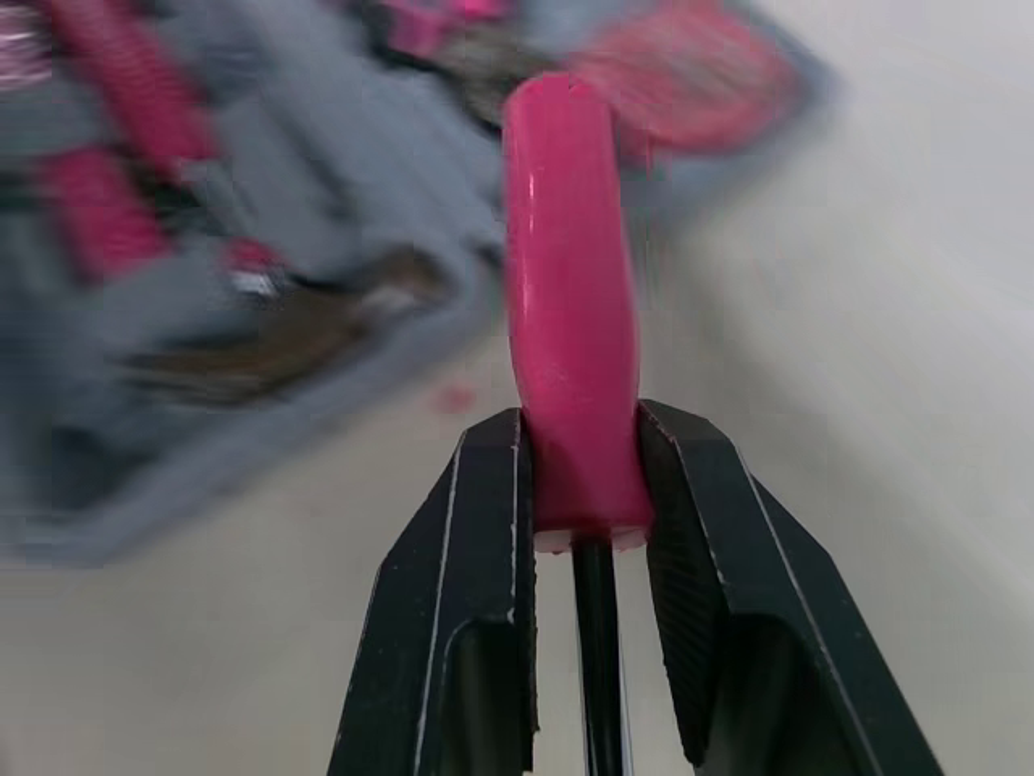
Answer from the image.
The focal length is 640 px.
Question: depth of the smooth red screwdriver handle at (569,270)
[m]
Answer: Roughly 0.098 m.

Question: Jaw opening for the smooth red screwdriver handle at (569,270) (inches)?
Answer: The smooth red screwdriver handle at (569,270): about 0.8 in.

